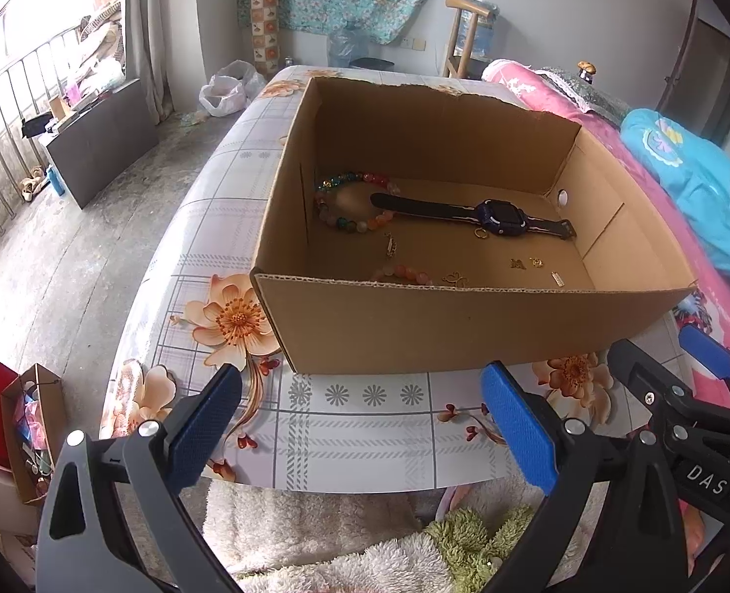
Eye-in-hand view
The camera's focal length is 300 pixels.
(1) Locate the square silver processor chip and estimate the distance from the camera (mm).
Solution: No square silver processor chip in view, so I can't say.
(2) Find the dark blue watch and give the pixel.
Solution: [500, 216]
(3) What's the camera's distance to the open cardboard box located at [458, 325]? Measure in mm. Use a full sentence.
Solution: The camera is separated from the open cardboard box located at [458, 325] by 132 mm.
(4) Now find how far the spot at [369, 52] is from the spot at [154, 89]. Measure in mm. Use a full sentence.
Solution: The distance from the spot at [154, 89] to the spot at [369, 52] is 1393 mm.
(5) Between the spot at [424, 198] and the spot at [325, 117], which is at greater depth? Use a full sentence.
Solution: Of the spot at [424, 198] and the spot at [325, 117], the more remote from the camera is the spot at [424, 198].
